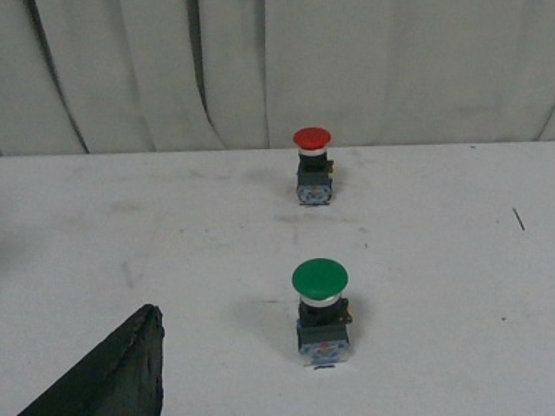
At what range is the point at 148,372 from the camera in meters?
0.096

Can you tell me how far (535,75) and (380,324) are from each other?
14.24 inches

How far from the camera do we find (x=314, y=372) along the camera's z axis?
0.424 meters

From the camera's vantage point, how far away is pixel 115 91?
0.669m

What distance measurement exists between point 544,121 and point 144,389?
674mm

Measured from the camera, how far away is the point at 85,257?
56.6cm

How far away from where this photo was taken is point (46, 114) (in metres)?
0.702

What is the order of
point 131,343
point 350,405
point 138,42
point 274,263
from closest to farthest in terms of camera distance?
point 131,343, point 350,405, point 274,263, point 138,42

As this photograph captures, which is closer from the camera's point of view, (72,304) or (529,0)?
(72,304)

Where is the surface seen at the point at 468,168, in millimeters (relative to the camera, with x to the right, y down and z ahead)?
(220, -45, 642)

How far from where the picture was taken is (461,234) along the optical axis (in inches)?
21.33

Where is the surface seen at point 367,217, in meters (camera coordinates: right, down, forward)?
(0.092, 0.009, 0.579)

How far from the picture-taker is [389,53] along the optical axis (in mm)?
614

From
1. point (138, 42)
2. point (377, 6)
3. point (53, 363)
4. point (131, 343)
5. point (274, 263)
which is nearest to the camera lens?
point (131, 343)

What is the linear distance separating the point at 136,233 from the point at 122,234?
0.047ft

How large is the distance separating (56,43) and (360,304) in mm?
431

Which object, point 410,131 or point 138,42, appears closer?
point 138,42

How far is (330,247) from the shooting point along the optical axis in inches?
21.34

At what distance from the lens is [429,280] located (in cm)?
49.2

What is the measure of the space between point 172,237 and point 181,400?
0.199 meters

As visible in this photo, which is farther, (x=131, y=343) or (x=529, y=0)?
(x=529, y=0)

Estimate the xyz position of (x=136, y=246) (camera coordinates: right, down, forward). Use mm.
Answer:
(-136, 36, 573)
